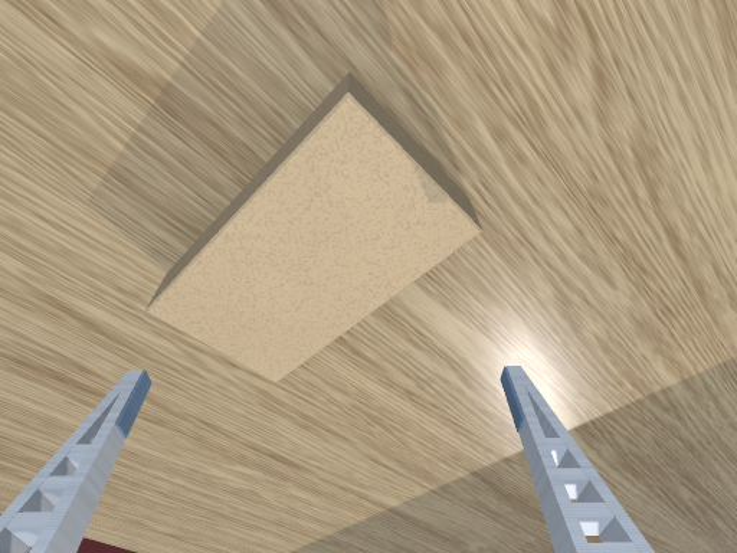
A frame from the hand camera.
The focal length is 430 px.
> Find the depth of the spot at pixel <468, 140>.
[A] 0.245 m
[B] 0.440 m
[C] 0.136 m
[C]
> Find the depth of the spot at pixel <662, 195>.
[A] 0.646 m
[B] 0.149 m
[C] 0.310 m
[B]
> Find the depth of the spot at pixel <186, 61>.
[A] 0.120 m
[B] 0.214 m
[A]
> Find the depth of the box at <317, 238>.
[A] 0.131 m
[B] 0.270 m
[A]
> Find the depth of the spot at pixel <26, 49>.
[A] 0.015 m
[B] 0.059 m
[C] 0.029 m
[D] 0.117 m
[D]
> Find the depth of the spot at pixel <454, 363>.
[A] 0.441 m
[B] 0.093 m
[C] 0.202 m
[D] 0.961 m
[C]
